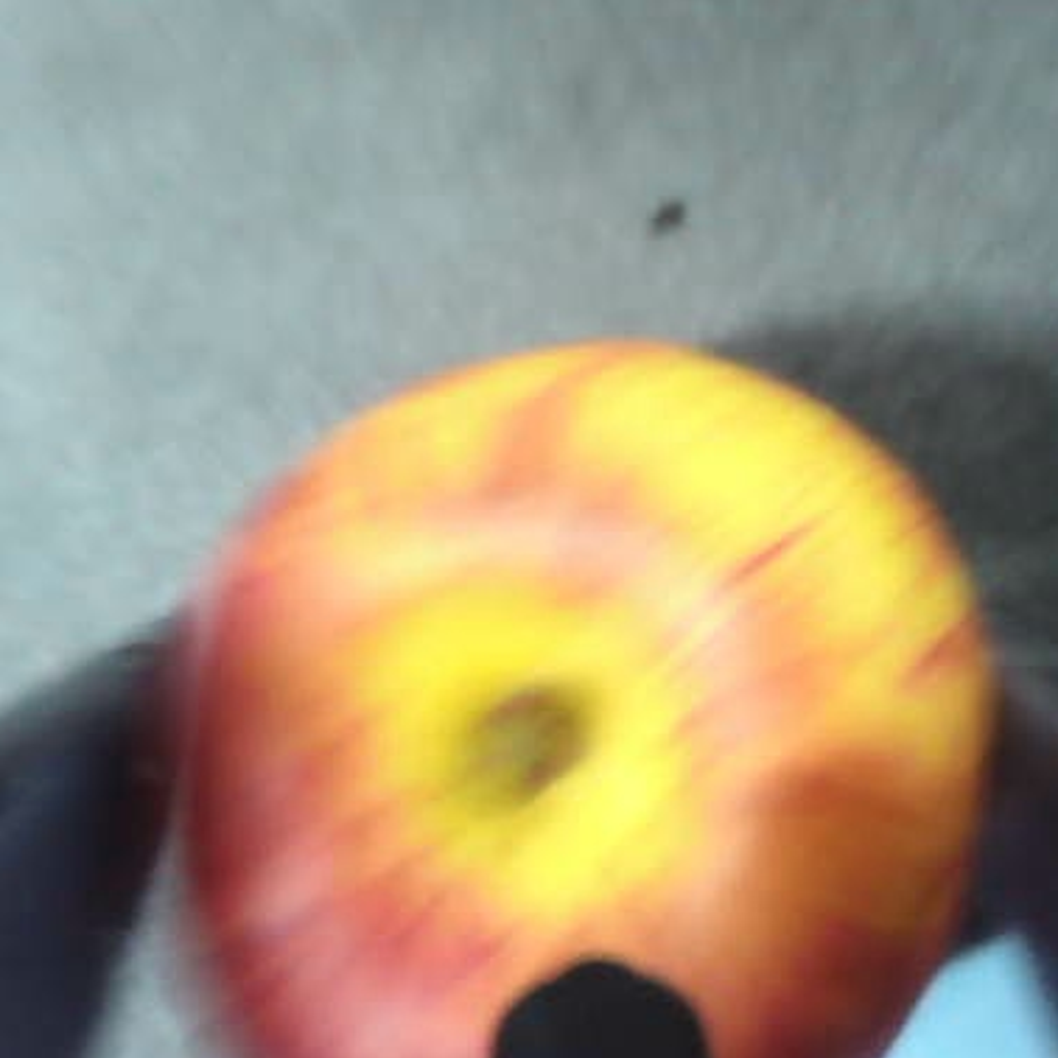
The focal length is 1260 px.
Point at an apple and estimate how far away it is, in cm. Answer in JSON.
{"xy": [591, 656], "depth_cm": 9.2}
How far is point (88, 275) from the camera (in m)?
0.16
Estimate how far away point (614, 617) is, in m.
0.09
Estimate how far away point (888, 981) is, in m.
0.09
